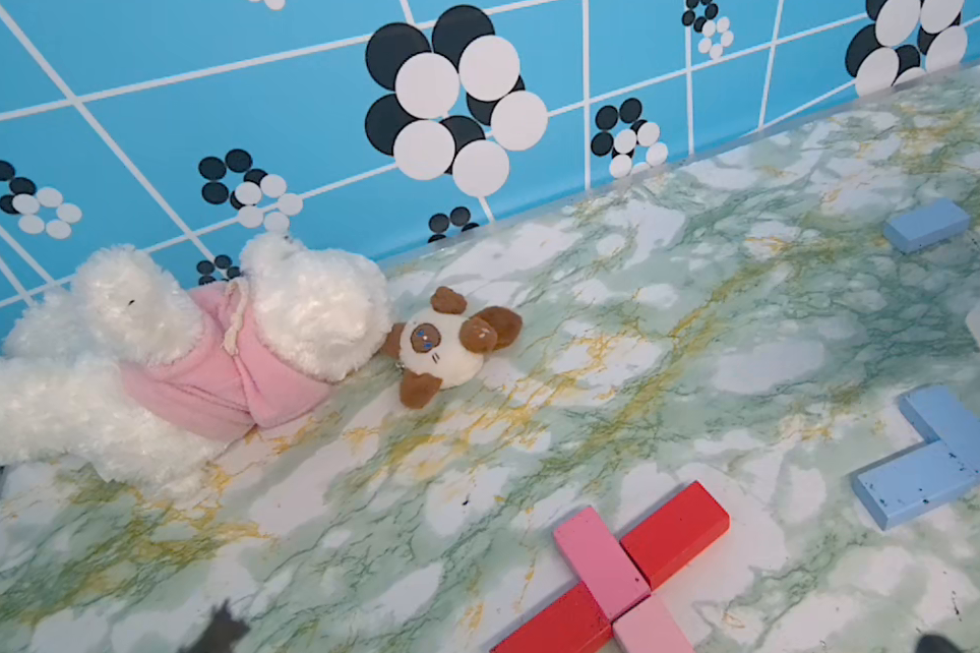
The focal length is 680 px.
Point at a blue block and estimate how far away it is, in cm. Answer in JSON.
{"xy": [928, 225], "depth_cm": 55.9}
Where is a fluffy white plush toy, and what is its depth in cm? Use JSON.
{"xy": [142, 373], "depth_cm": 40.6}
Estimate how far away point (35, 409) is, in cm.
41.5
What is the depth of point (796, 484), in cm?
42.9
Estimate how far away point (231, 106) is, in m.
0.549
